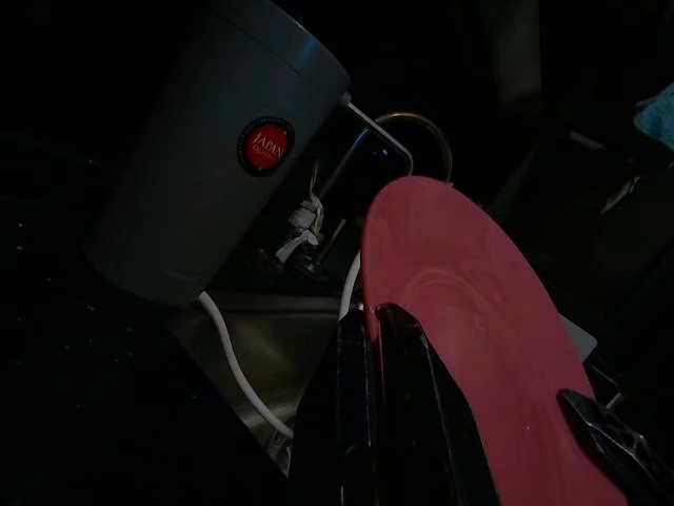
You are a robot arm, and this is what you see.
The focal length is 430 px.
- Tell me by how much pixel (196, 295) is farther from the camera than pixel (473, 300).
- Roughly 18.8 cm.
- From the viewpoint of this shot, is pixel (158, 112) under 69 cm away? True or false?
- True.
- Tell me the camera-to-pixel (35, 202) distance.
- Close to 35.0 cm.
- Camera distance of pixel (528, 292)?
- That's 22.3 cm.
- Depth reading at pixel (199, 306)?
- Roughly 40.0 cm.
